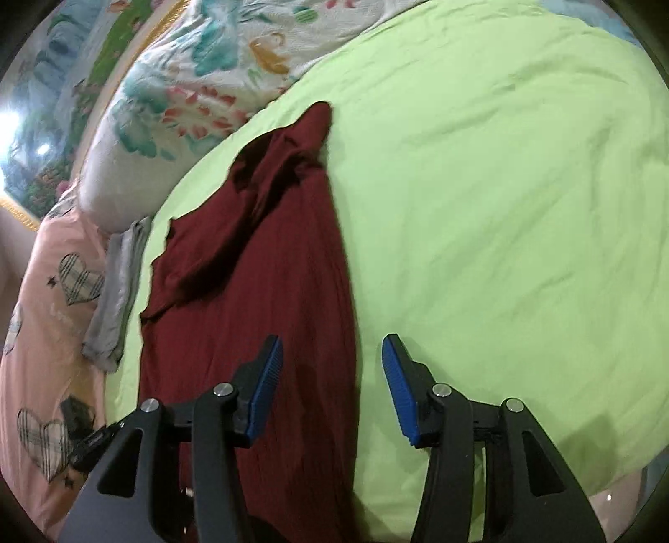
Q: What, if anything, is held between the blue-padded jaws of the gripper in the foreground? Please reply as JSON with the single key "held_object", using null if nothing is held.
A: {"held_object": null}
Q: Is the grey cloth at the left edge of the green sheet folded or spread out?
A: The grey cloth is folded.
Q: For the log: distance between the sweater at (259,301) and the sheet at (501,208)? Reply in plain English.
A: Straight-line distance, the sweater at (259,301) to the sheet at (501,208): 18.6 centimetres.
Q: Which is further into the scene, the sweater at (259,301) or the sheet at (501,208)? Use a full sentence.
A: Given the sweater at (259,301) and the sheet at (501,208), the farther one from the lens is the sweater.
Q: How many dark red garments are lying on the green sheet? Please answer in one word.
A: One
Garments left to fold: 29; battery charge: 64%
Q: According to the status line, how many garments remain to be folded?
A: 29 garments
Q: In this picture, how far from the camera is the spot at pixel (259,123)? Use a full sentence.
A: From the viewpoint of this photo, the spot at pixel (259,123) is 47.7 centimetres away.
